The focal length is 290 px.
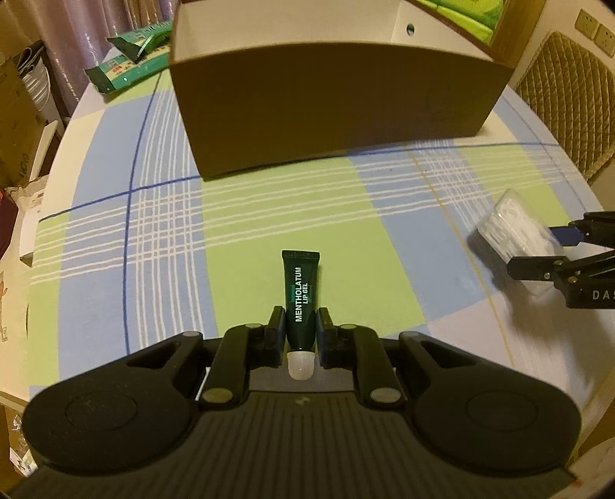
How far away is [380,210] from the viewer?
9.70 inches

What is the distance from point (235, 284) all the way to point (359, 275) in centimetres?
9.4

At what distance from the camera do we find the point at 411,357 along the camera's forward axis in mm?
82

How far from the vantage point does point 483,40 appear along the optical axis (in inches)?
15.56

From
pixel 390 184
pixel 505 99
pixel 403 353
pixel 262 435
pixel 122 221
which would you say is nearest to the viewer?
pixel 262 435

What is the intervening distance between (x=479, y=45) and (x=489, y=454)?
39.5cm

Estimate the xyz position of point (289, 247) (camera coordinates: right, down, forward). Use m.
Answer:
(-0.010, 0.002, 0.223)

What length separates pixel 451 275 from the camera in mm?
218

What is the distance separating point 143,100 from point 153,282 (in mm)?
261

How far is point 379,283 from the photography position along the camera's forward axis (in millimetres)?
212

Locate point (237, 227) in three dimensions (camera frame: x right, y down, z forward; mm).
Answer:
(-52, -15, 229)

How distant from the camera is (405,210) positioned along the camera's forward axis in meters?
0.248

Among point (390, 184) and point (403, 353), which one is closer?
point (403, 353)

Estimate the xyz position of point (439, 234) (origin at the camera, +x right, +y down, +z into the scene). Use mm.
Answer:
(124, -9, 238)

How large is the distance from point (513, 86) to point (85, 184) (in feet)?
4.023

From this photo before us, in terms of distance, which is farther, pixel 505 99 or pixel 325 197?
pixel 505 99

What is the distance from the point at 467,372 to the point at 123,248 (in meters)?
0.249

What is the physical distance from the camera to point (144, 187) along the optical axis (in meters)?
0.241

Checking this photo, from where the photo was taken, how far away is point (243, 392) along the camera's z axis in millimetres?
63

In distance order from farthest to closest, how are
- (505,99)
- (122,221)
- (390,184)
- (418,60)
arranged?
(505,99) > (390,184) > (122,221) > (418,60)

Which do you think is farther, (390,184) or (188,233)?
(390,184)

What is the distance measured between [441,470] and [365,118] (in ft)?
0.848

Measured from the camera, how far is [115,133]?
274 millimetres
